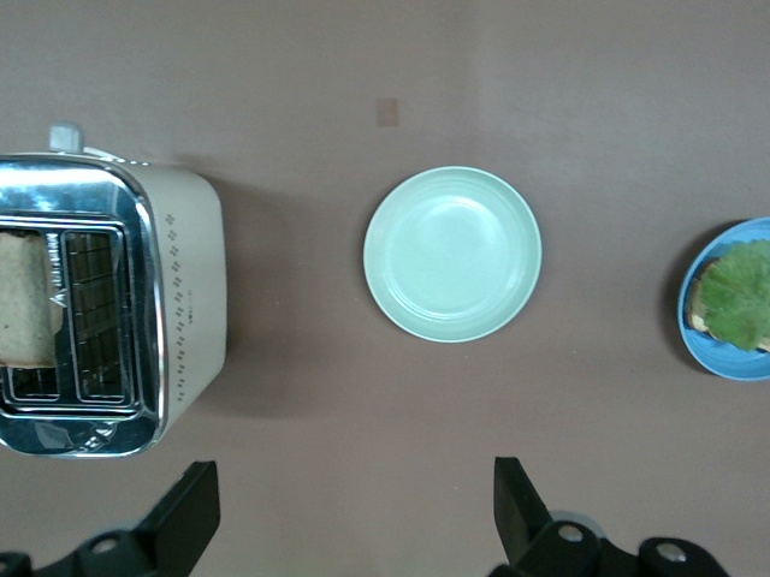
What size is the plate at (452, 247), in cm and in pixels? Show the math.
Actual size ~ 20.0 cm
Edge pixels: (363, 254), (540, 254)
Apparent size = 540 - 363 = 177 px
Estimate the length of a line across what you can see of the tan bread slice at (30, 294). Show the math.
Actual size ~ 10.4 cm
Edge pixels: (30, 235), (30, 367)
Apparent size = 367 - 235 = 132 px
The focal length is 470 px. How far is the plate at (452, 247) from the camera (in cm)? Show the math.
Distance from the camera = focal length * actual size / apparent size = 470 * 20.0 / 177 = 53.1 cm
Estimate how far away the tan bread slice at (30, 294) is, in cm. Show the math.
Distance from the camera = focal length * actual size / apparent size = 470 * 10.4 / 132 = 37.0 cm
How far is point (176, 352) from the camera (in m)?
0.399
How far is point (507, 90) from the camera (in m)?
0.512
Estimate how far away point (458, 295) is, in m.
0.547
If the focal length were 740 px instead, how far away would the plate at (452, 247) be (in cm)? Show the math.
Distance from the camera = focal length * actual size / apparent size = 740 * 20.0 / 177 = 83.6 cm
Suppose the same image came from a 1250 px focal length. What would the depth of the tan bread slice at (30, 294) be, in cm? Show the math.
Distance from the camera = focal length * actual size / apparent size = 1250 * 10.4 / 132 = 98.5 cm
